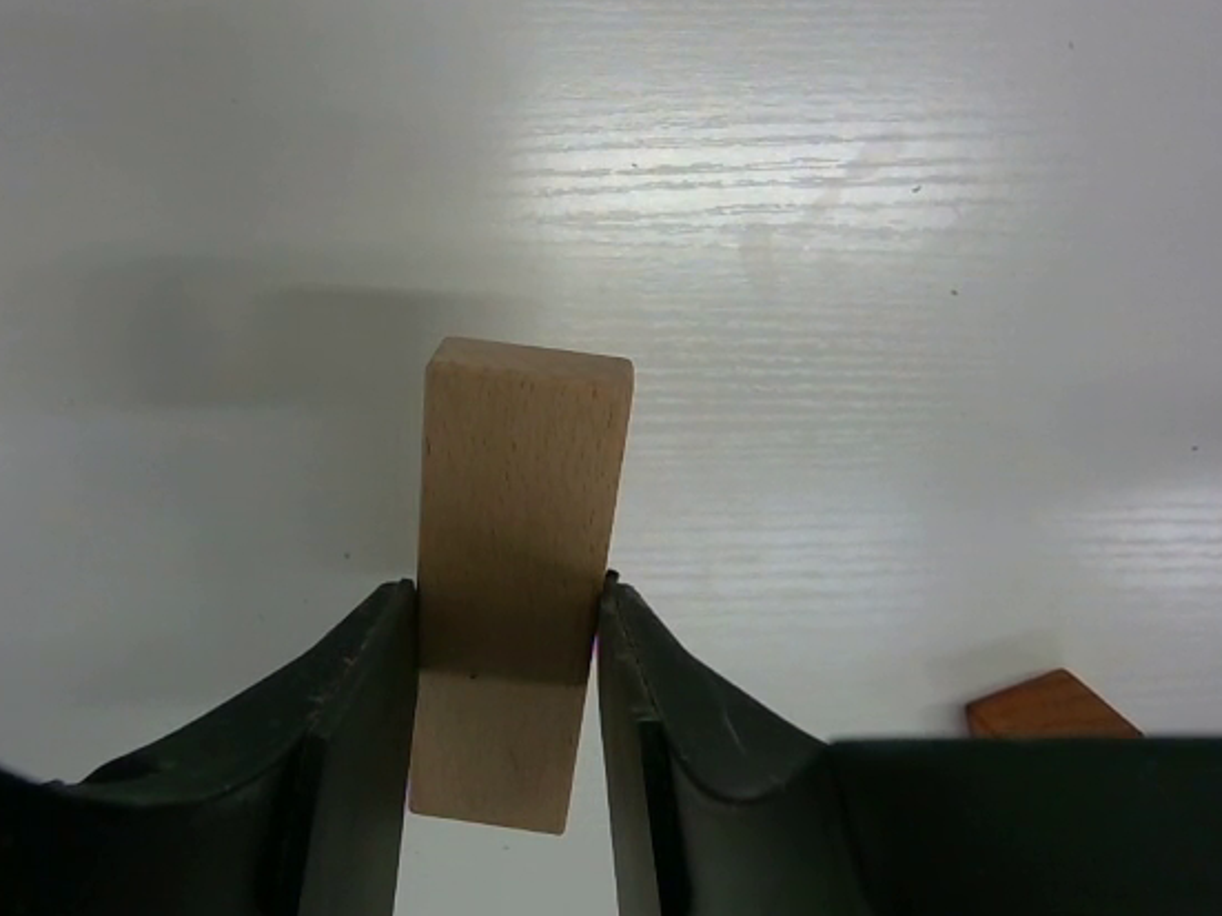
Could you tell me the width of the tan bar block near [526, 469]?
Answer:
Roughly 1 in.
What's the distance from my viewpoint to the tan bar block near [526, 469]?
Answer:
Roughly 5 in.
